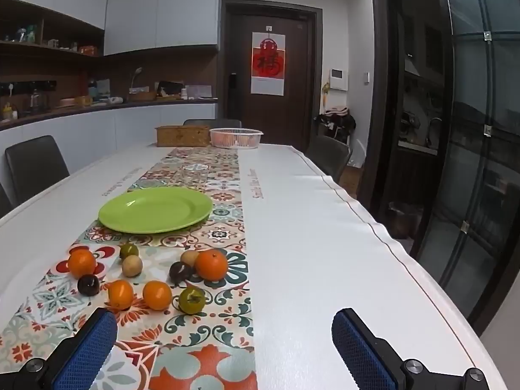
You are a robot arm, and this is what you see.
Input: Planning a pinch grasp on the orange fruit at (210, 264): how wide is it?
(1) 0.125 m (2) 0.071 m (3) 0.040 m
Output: (3) 0.040 m
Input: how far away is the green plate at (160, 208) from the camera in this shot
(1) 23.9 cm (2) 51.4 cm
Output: (2) 51.4 cm
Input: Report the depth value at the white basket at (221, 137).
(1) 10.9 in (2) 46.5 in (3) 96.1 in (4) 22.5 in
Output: (2) 46.5 in
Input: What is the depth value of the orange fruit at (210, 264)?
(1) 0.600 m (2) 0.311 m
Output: (2) 0.311 m
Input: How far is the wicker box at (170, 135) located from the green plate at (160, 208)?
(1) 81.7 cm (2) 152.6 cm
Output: (1) 81.7 cm
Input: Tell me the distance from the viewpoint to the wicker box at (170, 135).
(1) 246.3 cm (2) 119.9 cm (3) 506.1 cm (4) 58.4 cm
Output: (2) 119.9 cm
